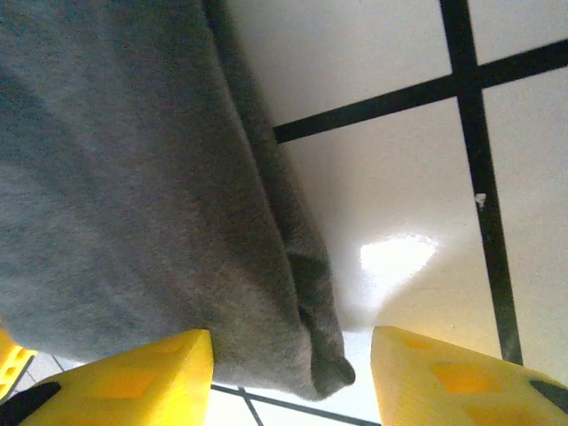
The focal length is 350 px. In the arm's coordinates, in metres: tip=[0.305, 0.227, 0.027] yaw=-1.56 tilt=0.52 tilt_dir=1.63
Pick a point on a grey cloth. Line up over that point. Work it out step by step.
Grey cloth: at (154, 221)
Where the gripper would land: (291, 346)
Offset right in the image: about -0.034 m
Offset up in the image: about 0.033 m
Image right, in the arm's axes = (cos(yaw), sin(yaw)) = (cos(-1.56), sin(-1.56)) = (0.011, -1.000)
Image up, in the arm's axes = (-sin(yaw), cos(yaw)) = (1.000, 0.011)
Move = offset right * image right + offset up * image up = -0.034 * (0.011, -1.000) + 0.033 * (1.000, 0.011) = (0.033, 0.034) m
Goal = tip + move = (0.305, 0.227) + (0.033, 0.034) = (0.338, 0.261) m
Distance to move = sqrt(0.033^2 + 0.034^2) = 0.047 m
Lined up before moving (within 0.02 m)? 0.047 >= 0.02, so no
